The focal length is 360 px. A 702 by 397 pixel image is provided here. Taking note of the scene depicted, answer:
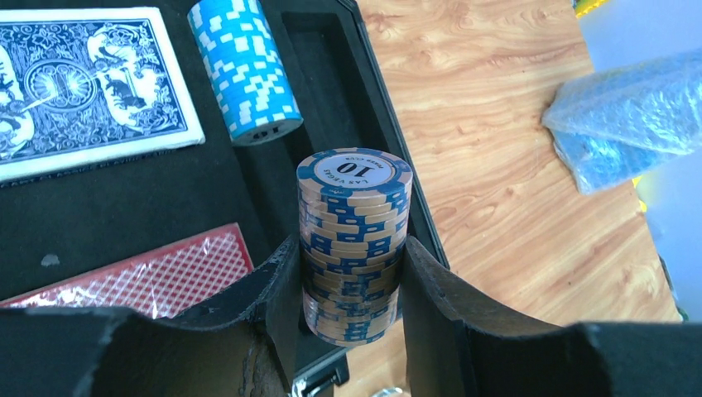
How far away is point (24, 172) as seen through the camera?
5.19 inches

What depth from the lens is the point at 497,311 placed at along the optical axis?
0.249 ft

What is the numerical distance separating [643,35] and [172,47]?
621 mm

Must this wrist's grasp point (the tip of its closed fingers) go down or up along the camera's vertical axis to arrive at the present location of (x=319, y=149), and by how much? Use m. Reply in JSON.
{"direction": "up", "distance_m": 0.047}

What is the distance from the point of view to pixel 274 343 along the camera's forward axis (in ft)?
0.238

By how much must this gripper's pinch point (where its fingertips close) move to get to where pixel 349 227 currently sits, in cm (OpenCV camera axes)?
(-0.1, -1.0, -4.2)

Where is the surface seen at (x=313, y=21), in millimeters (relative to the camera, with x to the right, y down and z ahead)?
(-28, -114, 224)

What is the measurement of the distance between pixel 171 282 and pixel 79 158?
0.061 meters

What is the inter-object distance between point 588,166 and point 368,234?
389 millimetres

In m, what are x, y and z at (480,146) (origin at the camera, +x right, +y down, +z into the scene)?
(0.120, -0.054, 0.350)

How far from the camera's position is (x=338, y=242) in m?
0.111

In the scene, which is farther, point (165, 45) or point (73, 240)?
point (165, 45)

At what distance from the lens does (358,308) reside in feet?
0.405

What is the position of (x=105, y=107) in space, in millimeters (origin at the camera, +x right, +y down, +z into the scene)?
(-105, -40, 148)

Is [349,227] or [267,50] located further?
[267,50]

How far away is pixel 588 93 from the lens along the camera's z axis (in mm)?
379

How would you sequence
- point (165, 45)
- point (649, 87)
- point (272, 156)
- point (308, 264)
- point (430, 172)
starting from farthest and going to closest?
point (649, 87) > point (430, 172) > point (272, 156) > point (165, 45) > point (308, 264)

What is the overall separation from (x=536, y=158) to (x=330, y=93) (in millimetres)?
266

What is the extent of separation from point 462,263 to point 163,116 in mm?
254

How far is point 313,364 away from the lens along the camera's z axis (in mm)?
181

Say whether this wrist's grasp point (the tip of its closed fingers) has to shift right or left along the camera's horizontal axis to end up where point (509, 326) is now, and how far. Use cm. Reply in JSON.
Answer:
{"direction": "right", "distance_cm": 2.9}

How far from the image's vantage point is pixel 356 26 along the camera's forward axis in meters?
0.232

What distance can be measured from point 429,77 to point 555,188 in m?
0.201

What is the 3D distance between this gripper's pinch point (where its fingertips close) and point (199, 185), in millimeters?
78

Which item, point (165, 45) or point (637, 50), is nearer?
point (165, 45)

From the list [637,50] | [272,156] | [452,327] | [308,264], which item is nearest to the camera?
[452,327]

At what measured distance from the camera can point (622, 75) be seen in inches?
14.42
